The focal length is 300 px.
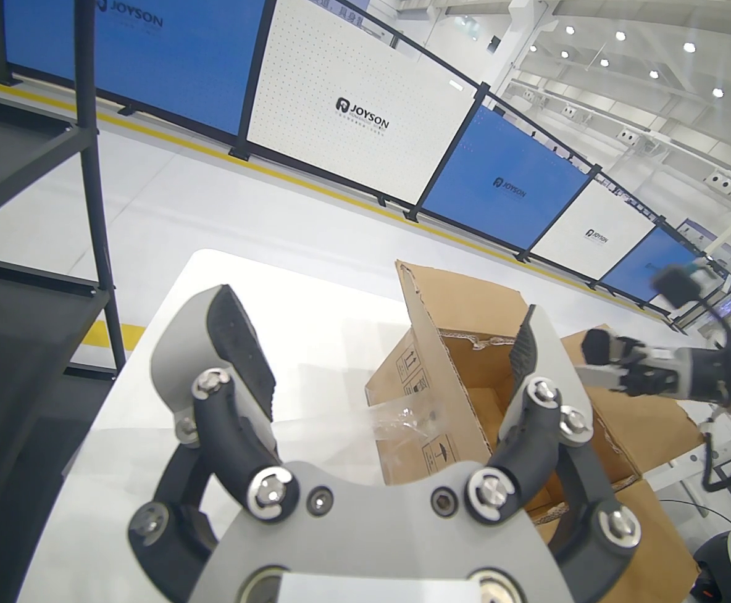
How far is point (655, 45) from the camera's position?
3.442 metres

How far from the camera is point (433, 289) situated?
0.462 metres

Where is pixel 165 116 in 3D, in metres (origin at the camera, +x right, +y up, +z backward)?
(-1.396, 1.286, -2.002)

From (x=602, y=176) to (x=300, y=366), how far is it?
10.529 feet

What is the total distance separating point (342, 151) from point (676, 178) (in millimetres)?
5254

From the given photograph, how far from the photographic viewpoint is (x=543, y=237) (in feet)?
9.467

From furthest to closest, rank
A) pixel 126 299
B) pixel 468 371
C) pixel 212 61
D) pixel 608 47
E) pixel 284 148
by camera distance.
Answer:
pixel 608 47
pixel 284 148
pixel 212 61
pixel 126 299
pixel 468 371

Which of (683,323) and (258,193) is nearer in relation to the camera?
(258,193)

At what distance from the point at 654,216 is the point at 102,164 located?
456.1 centimetres

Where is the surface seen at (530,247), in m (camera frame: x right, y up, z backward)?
(1.722, 0.561, -2.971)

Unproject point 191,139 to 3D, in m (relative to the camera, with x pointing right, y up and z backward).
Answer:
(-1.261, 1.173, -2.103)

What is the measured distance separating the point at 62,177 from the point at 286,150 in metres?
1.326

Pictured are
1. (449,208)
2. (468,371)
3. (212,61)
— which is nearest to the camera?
(468,371)

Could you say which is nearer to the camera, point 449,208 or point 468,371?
point 468,371

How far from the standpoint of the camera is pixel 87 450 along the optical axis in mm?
297

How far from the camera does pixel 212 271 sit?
1.736 feet

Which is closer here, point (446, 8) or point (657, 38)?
point (657, 38)

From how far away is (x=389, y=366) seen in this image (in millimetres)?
429

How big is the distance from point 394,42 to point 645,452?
2.415 m

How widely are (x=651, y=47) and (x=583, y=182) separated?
3.699 metres

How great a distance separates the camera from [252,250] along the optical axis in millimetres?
1568

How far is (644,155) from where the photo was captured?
418.7 centimetres

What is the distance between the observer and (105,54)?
5.508 feet
